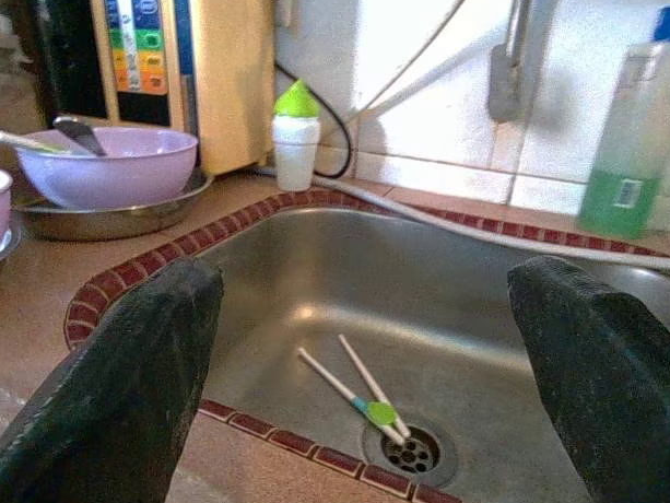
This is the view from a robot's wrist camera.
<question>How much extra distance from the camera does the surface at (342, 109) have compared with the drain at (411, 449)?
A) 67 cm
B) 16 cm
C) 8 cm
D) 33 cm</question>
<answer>B)</answer>
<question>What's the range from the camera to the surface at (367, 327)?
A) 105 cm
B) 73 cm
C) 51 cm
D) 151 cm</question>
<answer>C)</answer>
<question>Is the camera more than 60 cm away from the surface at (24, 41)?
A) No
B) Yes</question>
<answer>A)</answer>
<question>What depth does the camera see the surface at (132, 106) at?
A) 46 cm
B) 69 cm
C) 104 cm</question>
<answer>A)</answer>
